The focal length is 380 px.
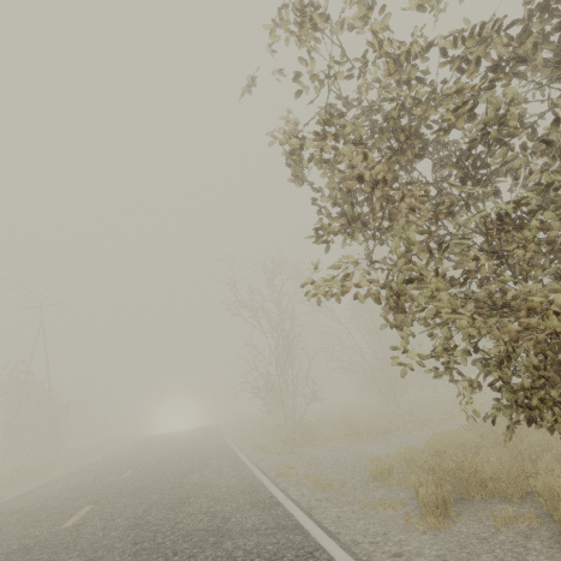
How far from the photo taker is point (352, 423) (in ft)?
53.0

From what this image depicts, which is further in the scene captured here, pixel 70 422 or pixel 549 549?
pixel 70 422

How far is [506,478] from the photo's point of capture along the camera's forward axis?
17.1 feet

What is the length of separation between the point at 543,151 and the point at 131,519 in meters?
6.99

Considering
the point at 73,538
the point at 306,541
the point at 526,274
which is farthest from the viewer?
the point at 73,538

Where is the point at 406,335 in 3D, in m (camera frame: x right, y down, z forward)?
(1.23, 0.57, 3.90)

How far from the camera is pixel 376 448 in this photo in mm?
11464

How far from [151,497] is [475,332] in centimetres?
709

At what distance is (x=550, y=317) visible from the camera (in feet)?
8.56

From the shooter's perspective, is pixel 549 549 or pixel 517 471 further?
pixel 517 471

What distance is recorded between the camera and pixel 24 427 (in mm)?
25710

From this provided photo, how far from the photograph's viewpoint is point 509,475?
5281 mm

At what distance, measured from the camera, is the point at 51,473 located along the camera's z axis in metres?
17.1

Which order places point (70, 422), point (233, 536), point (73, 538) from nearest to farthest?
point (233, 536)
point (73, 538)
point (70, 422)

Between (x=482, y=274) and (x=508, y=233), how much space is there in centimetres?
84

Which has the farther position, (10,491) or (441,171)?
(10,491)

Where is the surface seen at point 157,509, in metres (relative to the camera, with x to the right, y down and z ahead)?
(-2.13, 3.98, 6.17)

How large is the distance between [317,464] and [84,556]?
649cm

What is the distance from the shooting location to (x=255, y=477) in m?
8.28

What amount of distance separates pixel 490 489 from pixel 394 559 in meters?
2.39

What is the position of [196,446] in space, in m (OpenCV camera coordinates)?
(-4.01, 7.85, 17.20)

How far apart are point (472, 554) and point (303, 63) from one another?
5071 mm

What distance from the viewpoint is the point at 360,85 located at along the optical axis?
3764mm
